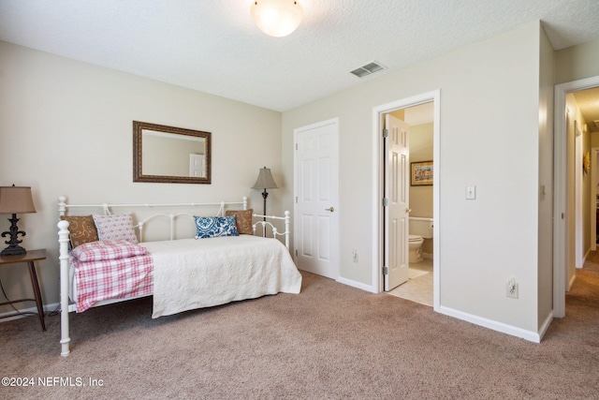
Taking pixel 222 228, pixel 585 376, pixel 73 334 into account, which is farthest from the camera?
pixel 222 228

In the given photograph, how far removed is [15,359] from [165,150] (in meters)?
2.10

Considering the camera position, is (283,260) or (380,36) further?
(283,260)

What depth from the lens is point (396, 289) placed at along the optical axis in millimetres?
3207

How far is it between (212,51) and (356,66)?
4.29 ft

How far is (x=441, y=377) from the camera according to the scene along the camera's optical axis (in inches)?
64.7

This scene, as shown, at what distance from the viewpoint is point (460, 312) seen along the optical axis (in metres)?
2.44

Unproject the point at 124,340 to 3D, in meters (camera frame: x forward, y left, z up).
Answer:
(2.09, 1.25, -1.00)

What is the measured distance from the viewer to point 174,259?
2396 millimetres

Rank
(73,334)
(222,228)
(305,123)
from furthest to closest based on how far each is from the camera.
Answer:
(305,123) → (222,228) → (73,334)

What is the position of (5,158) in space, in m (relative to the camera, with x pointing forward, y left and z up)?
(2.38, 2.38, 0.33)

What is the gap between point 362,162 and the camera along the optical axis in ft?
10.5

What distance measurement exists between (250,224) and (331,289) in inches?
49.2

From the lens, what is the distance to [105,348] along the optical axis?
1982 mm

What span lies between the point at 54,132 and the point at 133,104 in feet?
2.37

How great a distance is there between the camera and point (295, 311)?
2.60 metres

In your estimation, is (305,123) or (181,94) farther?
(305,123)

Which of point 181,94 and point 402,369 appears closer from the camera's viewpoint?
point 402,369

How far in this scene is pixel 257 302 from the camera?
9.27 feet

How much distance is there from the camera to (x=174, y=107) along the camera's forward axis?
328cm

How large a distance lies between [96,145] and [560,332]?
13.8ft

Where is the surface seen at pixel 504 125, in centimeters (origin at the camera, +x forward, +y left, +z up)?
(221, -153, 56)

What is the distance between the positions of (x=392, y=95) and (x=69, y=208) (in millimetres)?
3218
